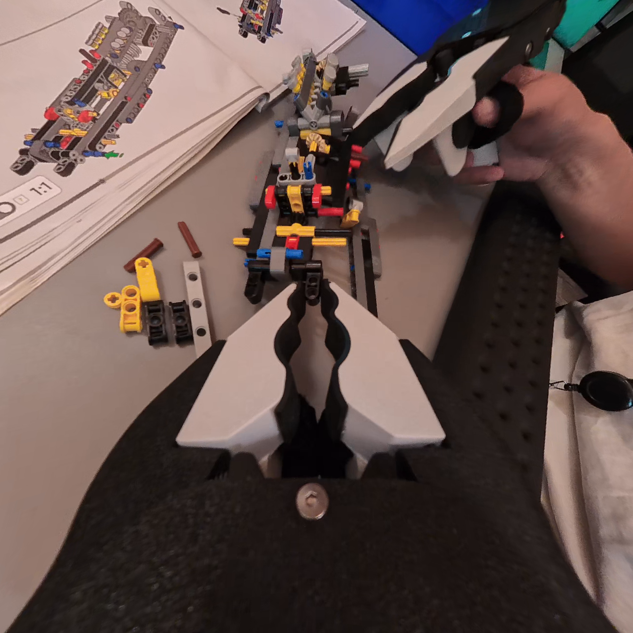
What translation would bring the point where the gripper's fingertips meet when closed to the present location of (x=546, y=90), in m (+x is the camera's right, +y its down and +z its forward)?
(0.166, -0.148, 0.039)

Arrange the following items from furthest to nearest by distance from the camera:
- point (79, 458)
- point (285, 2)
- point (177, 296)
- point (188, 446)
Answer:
1. point (285, 2)
2. point (177, 296)
3. point (79, 458)
4. point (188, 446)

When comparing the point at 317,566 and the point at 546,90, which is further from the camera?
the point at 546,90

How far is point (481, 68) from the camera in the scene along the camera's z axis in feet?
0.511

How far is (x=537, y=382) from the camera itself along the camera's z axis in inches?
8.02

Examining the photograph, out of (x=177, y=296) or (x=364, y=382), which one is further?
(x=177, y=296)

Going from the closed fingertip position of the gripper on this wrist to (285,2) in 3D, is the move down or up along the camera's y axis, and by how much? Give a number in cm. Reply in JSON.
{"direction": "up", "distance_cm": 33.5}

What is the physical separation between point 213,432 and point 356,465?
11.1 centimetres

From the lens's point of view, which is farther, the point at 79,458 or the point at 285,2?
the point at 285,2

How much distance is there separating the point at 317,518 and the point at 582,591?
44mm

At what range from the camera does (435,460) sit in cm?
6.0

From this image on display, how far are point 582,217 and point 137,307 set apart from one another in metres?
0.393

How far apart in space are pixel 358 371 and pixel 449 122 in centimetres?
17.5

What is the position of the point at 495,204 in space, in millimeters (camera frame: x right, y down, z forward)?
(201, -126, 299)

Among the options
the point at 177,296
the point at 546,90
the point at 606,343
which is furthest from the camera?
the point at 606,343

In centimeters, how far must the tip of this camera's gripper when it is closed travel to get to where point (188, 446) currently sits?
10.5

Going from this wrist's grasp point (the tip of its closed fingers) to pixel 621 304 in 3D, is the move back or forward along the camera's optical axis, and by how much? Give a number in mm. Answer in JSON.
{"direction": "forward", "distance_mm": 112}

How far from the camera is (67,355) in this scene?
12.0cm

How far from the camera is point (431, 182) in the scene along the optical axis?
28.5 centimetres

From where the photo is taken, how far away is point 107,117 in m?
0.161

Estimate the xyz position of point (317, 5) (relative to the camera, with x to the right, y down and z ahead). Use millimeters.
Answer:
(2, -375, 321)

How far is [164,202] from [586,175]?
352 mm

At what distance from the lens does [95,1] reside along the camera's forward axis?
0.173 metres

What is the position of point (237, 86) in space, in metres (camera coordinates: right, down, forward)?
(-0.060, -0.176, 0.203)

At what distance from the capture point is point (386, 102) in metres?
0.201

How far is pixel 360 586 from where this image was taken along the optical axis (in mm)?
40

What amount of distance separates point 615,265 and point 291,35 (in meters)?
0.421
